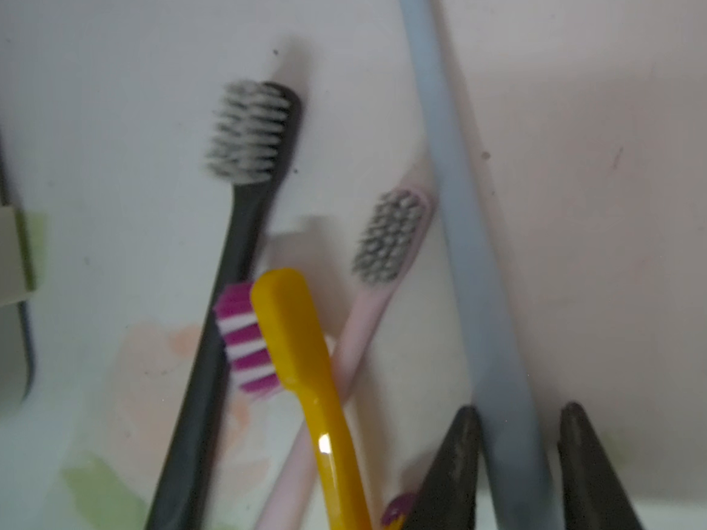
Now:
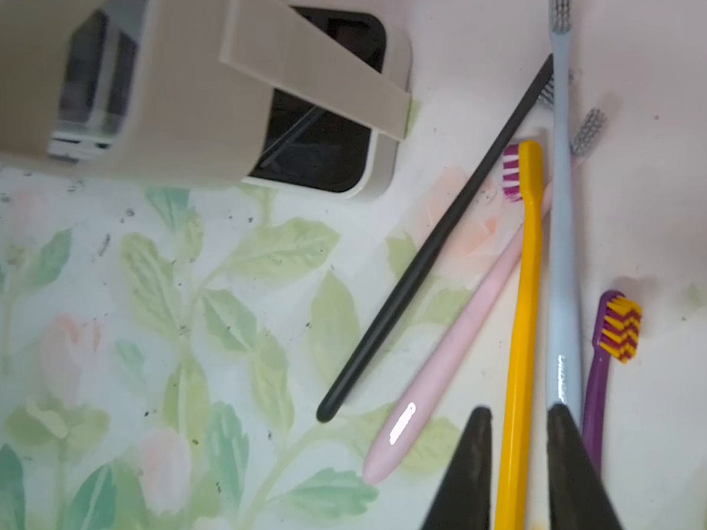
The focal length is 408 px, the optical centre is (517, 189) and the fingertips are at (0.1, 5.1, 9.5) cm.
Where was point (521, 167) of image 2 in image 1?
[267, 333]
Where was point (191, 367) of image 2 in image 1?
out of view
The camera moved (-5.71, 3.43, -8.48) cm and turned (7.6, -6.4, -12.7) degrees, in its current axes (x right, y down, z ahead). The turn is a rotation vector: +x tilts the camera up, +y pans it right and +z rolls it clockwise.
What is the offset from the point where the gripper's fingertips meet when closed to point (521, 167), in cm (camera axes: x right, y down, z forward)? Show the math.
In image 1: (267, 333)
Lens distortion: small
Corrected for the turn = (267, 333) rotated by (-7.6, 6.4, 12.7) degrees = (286, 331)
Disparity in x = 286 - 521 = -235 px
Pixels from centre = 286 - 517 = -231 px
Depth = (focal length · move right - pixels from centre · move ahead) / disparity = (408 · (-5.71) - (-231) · (-8.48)) / (-235) = (-2329.68 - 1958.88) / (-235) = -4288.56 / (-235) = 18.2 cm
Right of the camera = (x - centre x) · depth / focal length = (521 - 517) · 18.2 / 408 = 0.2 cm
Down from the camera = (y - centre y) · depth / focal length = (167 - 189) · 18.2 / 408 = -1.0 cm
From the fingertips = (right, down, depth) - fingertips = (0.2, -1.0, 18.2) - (0.1, 5.1, 9.5) = (0.1, -6.1, 8.7) cm
Would closing now pinch that exact spot? no
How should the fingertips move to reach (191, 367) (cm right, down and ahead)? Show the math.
In image 1: out of view, so can't triangulate
Estimated depth ≈ 20.7 cm
Right of the camera ≈ -16.5 cm
Down from the camera ≈ 8.4 cm
From the fingertips = (right, down, depth) - fingertips = (-16.5, 8.4, 20.7) - (0.1, 5.1, 9.5) = (-16.6, 3.3, 11.2) cm
Would closing now pinch that exact spot? no
